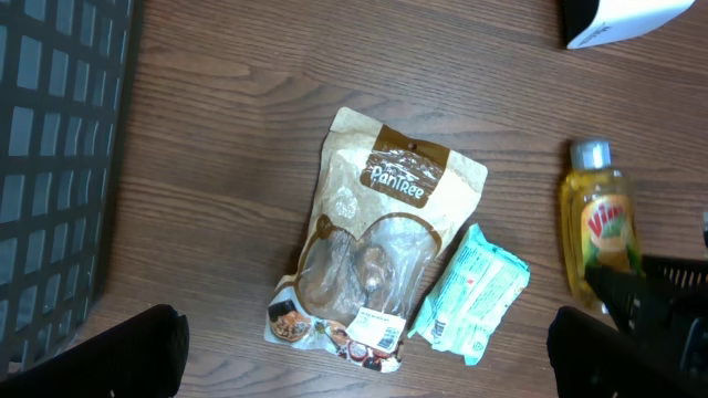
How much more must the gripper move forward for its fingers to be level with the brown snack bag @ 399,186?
~9.4 inches
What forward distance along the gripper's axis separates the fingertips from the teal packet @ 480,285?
~7.8 inches
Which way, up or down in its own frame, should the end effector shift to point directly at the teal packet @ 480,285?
down
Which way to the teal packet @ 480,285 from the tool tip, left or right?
right
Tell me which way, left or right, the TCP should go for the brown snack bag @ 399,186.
right
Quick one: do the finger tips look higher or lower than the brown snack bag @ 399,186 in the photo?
lower
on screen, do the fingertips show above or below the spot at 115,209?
below
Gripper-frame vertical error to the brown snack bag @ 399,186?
down by 2.5 inches
